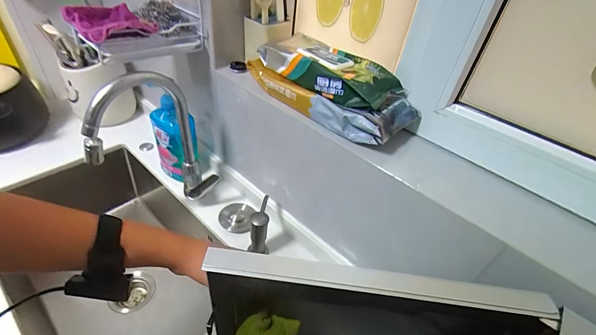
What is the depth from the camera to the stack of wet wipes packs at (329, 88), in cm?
56.1
